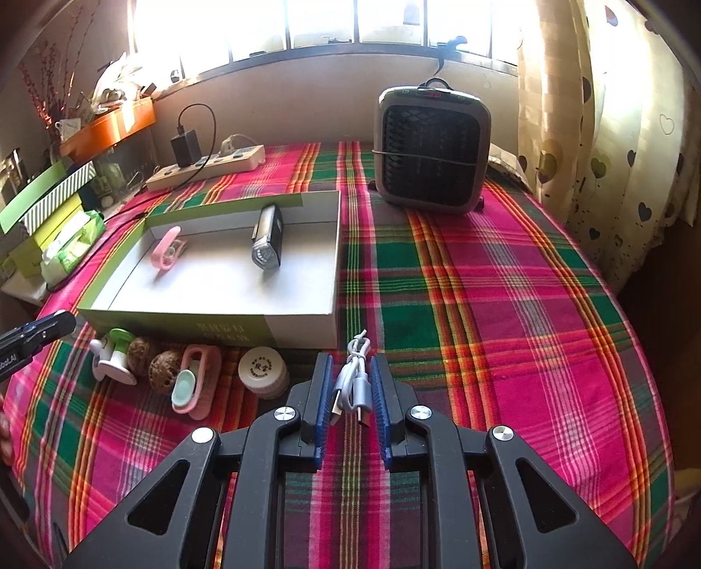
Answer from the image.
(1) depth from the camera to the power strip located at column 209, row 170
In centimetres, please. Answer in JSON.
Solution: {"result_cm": 39.6}
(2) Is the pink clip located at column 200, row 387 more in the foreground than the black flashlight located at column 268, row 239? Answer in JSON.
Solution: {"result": true}
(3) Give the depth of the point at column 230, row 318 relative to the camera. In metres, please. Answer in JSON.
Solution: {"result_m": 0.145}
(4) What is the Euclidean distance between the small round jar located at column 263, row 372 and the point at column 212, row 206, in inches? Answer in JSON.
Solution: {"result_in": 7.8}
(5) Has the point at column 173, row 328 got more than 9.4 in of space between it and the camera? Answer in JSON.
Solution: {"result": false}
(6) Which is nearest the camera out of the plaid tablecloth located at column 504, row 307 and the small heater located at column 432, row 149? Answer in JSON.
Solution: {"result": "plaid tablecloth"}
